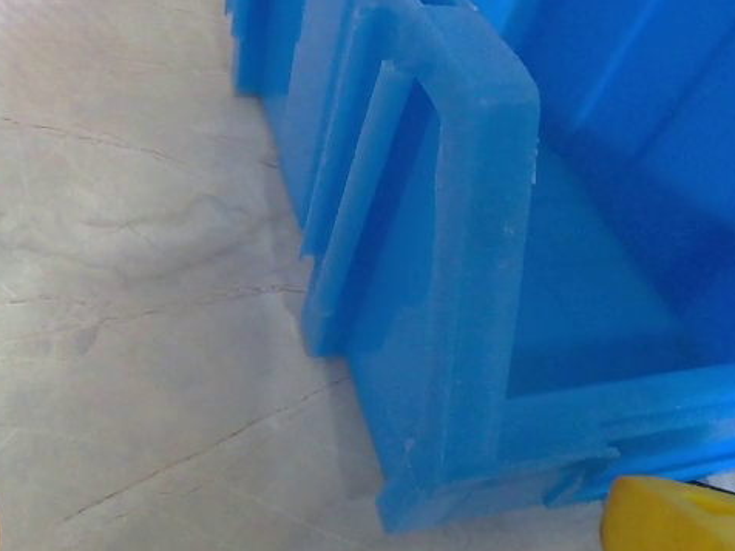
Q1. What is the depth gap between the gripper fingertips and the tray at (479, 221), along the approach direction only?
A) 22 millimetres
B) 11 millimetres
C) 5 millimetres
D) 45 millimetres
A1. A

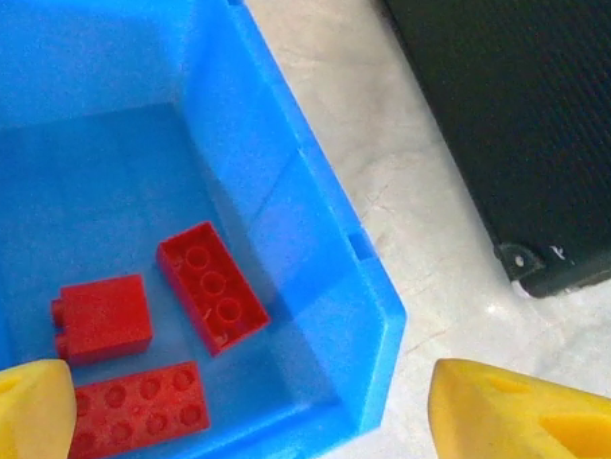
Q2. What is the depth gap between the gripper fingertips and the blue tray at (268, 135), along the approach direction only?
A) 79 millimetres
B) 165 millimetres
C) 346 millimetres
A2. B

